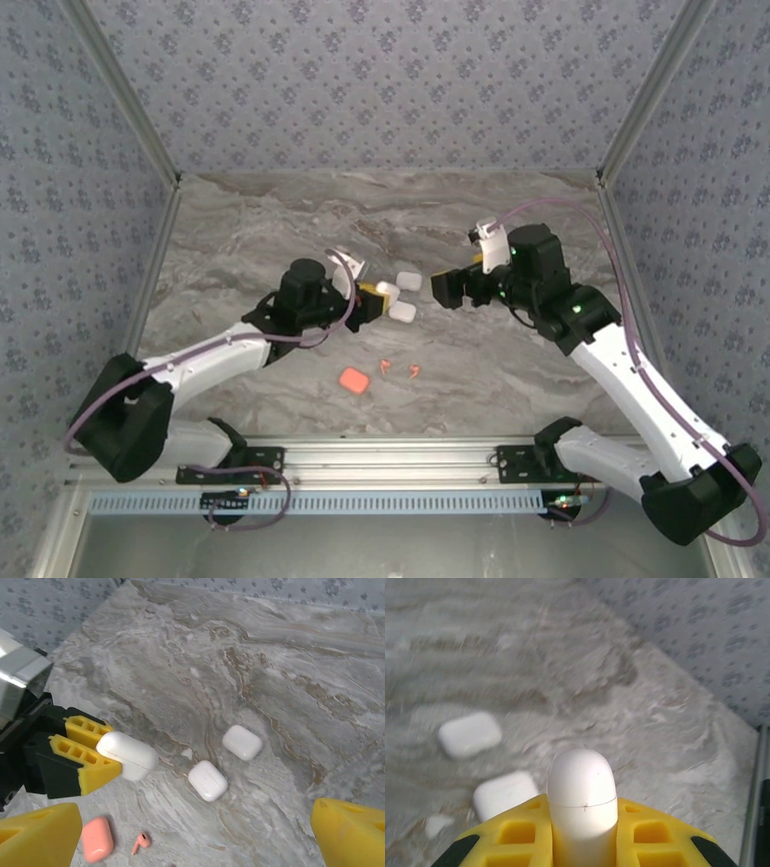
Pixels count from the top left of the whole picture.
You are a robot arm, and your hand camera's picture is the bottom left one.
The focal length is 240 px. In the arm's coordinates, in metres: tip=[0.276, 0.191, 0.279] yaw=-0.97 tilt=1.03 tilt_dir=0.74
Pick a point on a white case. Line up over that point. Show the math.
White case: at (128, 754)
Going straight down, the gripper lands at: (242, 854)
Gap right in the picture: about -0.083 m
Gap up in the picture: about 0.073 m
Picture right, in the arm's axes = (cos(yaw), sin(yaw)) = (cos(-0.97), sin(-0.97)) = (0.565, -0.825)
Picture up, in the arm's axes = (-sin(yaw), cos(yaw)) = (0.825, 0.565)
Move = gap right * picture right + gap up * picture up = -0.083 * (0.565, -0.825) + 0.073 * (0.825, 0.565) = (0.013, 0.110) m
Goal = tip + move = (0.276, 0.191) + (0.013, 0.110) = (0.289, 0.301) m
Length of the move = sqrt(0.013^2 + 0.110^2) = 0.111 m
Lined up to begin with (within 0.02 m)? 0.111 >= 0.02, so no
